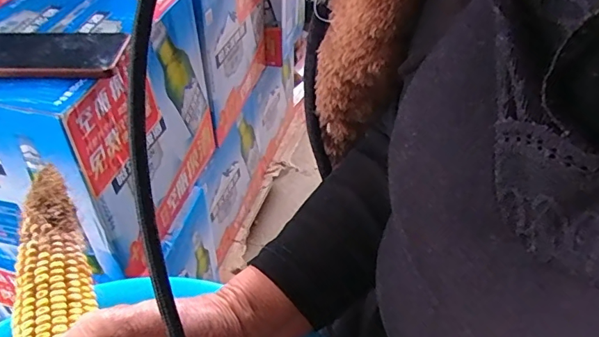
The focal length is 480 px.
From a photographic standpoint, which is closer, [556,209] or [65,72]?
[556,209]

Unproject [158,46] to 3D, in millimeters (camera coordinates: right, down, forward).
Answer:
(-167, -144, 557)

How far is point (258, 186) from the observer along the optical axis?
1.075 metres

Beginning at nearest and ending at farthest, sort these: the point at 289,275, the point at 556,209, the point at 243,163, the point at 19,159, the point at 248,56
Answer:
1. the point at 556,209
2. the point at 289,275
3. the point at 19,159
4. the point at 248,56
5. the point at 243,163

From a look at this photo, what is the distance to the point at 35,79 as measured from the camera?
0.446 metres

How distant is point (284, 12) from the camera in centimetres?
93.0

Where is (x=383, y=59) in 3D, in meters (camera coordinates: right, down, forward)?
(0.052, -0.068, 0.302)

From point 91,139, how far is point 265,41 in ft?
1.713

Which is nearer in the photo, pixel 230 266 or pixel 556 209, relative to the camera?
pixel 556 209

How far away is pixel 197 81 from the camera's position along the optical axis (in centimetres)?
66.3

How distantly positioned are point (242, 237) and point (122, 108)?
545 millimetres

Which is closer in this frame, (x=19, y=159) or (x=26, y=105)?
(x=26, y=105)

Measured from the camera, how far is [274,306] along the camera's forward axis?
0.986 ft

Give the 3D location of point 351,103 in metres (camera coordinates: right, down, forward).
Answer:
(0.037, -0.047, 0.349)

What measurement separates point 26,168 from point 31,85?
85 millimetres

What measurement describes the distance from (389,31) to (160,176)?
41.1 centimetres

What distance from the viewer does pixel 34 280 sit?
0.839 ft

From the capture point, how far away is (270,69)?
100.7cm

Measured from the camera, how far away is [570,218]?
0.155 meters

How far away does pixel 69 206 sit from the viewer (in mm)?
289

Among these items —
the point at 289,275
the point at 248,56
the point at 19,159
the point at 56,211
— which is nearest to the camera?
the point at 56,211

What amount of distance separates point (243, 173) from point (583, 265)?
81.7 cm

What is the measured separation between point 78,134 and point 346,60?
0.907ft
